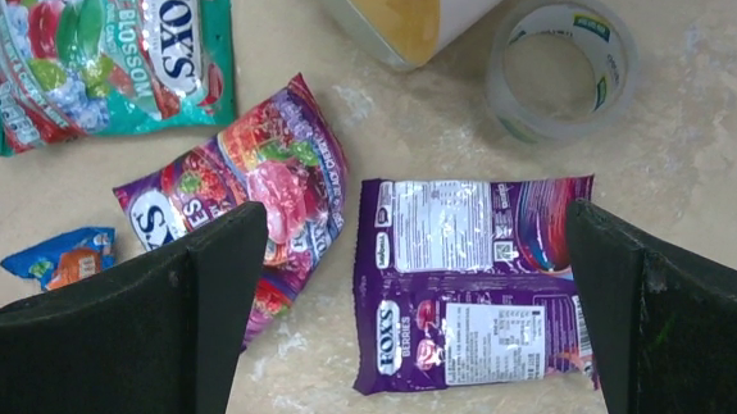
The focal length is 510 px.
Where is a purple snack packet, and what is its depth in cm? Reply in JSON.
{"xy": [465, 294], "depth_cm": 31.2}
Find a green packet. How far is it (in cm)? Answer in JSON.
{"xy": [118, 50], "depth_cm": 32.0}
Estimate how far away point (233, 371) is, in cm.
12.3
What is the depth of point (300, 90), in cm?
32.6
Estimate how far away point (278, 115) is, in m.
0.321
